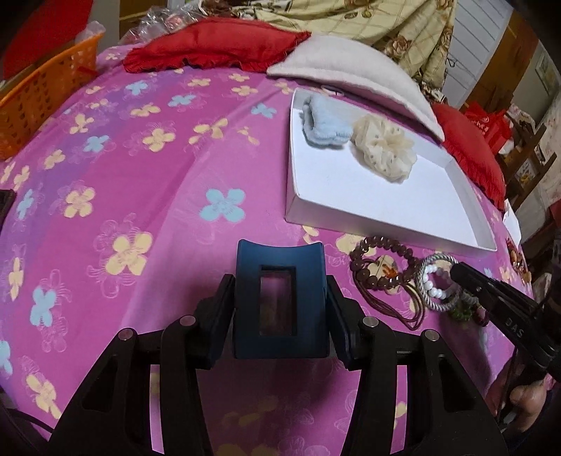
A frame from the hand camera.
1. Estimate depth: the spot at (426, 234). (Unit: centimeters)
17.2 centimeters.
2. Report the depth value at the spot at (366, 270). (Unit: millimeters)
164 millimeters.
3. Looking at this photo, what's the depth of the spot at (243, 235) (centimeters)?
16.1 centimeters.
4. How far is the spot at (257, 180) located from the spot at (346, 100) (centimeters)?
31.0 centimeters.
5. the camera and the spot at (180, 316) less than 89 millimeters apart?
No.
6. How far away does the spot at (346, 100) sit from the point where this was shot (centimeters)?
35.9 centimeters.
